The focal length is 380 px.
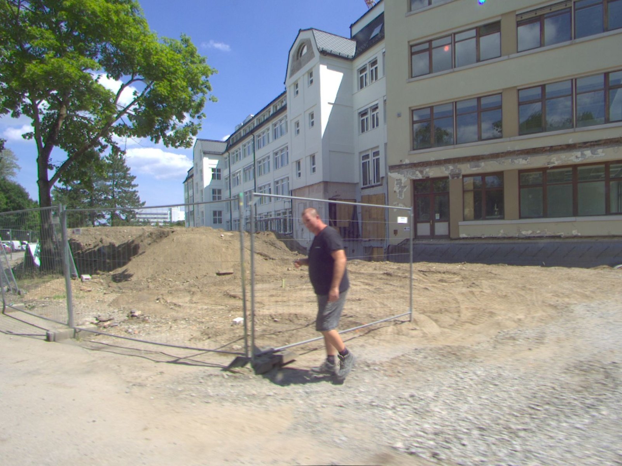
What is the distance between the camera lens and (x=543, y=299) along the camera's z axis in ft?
28.0

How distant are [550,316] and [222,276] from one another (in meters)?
10.6

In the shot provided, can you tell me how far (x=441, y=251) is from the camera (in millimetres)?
21753

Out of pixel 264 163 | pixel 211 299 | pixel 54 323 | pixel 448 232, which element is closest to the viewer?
pixel 54 323

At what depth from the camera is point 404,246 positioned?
912 inches

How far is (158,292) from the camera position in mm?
10905

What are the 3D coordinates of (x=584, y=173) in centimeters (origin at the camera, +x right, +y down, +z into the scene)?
(1491, -312, 1989)

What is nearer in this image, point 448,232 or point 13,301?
point 13,301

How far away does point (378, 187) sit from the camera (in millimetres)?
33422

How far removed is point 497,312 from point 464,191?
1531 centimetres

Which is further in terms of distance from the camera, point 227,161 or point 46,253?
point 227,161

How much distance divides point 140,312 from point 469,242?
18207mm

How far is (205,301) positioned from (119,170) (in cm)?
6789

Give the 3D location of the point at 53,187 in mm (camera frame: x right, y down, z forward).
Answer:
(-8481, -1426, 13227)

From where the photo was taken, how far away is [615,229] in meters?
17.2

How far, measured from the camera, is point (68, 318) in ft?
24.8

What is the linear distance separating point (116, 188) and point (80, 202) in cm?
625

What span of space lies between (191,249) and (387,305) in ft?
30.2

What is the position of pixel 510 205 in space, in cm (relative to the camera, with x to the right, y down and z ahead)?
(1069, -143, 1978)

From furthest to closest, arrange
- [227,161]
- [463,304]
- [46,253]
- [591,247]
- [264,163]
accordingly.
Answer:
[227,161] > [264,163] > [591,247] > [46,253] > [463,304]

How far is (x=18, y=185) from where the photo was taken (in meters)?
72.0

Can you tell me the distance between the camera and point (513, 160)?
19.7m
